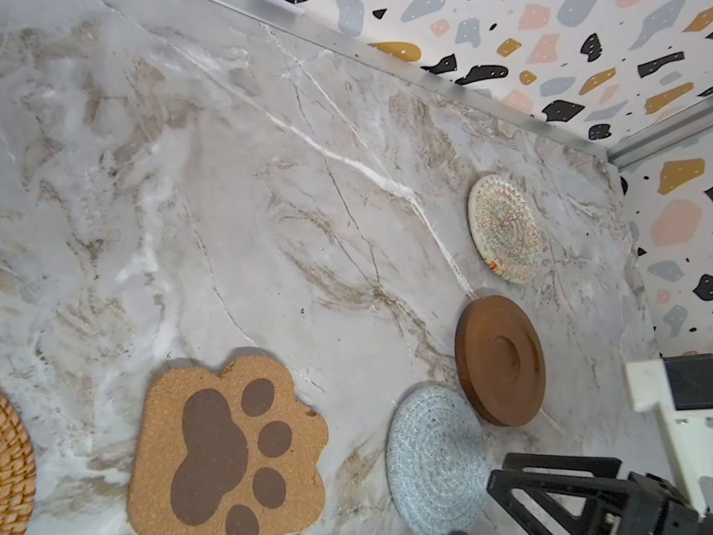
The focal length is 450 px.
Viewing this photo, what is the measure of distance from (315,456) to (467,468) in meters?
0.142

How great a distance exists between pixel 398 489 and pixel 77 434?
212 millimetres

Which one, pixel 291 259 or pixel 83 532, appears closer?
pixel 83 532

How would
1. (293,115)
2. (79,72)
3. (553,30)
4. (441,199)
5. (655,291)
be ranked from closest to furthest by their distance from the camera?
(79,72)
(293,115)
(441,199)
(553,30)
(655,291)

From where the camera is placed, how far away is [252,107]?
33.2cm

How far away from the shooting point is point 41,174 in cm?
22.8

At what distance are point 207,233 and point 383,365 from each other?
15.9 cm

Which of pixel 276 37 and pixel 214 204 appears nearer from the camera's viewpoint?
pixel 214 204

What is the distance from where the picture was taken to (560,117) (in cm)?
64.8

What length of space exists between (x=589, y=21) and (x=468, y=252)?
0.822ft

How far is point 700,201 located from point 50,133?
76.2 centimetres

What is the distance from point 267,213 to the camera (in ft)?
1.032

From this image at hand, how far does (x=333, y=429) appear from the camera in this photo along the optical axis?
29.9 cm

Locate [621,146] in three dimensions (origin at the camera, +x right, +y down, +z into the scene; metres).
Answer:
(0.368, -0.156, 0.728)

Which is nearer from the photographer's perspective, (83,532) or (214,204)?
(83,532)

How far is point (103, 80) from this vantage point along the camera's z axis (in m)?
0.265

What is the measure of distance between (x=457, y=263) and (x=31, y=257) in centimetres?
33.7

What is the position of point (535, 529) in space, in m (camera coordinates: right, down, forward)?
(0.109, 0.153, 0.288)

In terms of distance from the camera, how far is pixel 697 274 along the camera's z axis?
0.674 meters

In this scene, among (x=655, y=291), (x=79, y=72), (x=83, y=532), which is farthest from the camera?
(x=655, y=291)

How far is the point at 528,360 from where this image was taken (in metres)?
0.444

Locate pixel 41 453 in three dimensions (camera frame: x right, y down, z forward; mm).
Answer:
(-154, 85, 192)

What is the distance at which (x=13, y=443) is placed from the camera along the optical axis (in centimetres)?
18.3
